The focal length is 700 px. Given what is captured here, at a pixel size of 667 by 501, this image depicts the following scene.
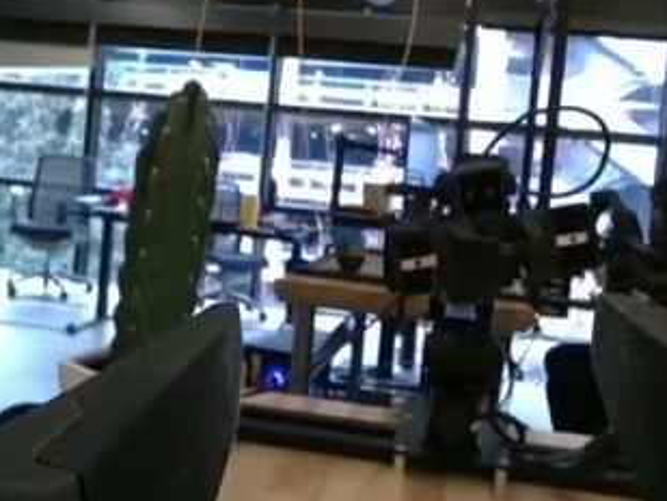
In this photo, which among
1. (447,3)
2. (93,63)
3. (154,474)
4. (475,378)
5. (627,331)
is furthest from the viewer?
(93,63)

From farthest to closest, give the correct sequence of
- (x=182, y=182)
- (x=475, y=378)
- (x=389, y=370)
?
(x=389, y=370) > (x=475, y=378) > (x=182, y=182)

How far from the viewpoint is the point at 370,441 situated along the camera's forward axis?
805 millimetres

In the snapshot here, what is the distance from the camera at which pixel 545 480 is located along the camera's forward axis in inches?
30.06

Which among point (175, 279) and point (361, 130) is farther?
point (361, 130)

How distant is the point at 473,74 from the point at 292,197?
1.546 meters

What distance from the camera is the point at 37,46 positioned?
5.342 m

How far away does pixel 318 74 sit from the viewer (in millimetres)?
5034

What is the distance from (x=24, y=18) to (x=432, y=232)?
5634 millimetres

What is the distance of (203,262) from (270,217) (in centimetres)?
441.2

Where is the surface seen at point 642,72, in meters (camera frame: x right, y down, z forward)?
(2.158, -1.244, 4.752)

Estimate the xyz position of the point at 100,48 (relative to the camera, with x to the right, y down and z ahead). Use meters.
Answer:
(-1.783, -1.547, 5.295)

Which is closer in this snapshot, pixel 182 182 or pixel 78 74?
pixel 182 182

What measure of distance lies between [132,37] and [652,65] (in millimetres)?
3809

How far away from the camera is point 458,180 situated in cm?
63.6

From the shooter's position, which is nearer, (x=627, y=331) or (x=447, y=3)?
(x=627, y=331)

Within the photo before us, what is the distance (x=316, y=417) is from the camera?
87.0cm

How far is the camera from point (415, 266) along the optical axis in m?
0.620

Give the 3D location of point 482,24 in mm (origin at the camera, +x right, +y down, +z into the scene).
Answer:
(1057, -1599, 4839)

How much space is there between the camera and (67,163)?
5.237m

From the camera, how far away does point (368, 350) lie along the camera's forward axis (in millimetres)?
3424

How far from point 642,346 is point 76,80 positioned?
574.8 cm

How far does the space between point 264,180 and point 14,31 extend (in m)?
2.343
